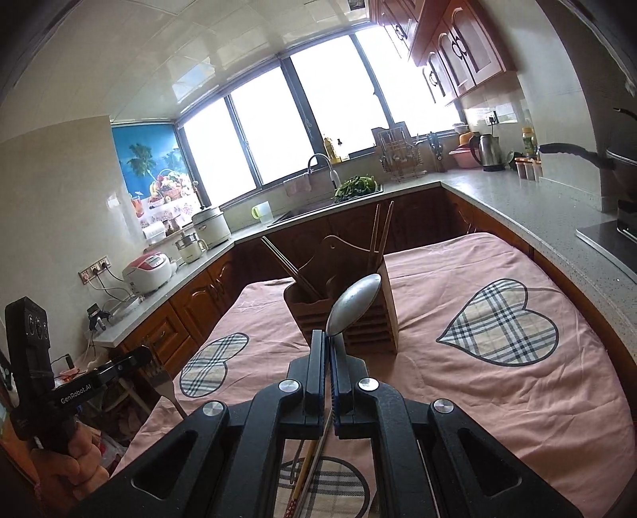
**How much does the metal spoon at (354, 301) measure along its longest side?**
around 3.8 cm

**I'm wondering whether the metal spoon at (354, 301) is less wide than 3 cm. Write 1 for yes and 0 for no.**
1

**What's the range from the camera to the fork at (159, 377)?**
I'd say 17.8 cm.

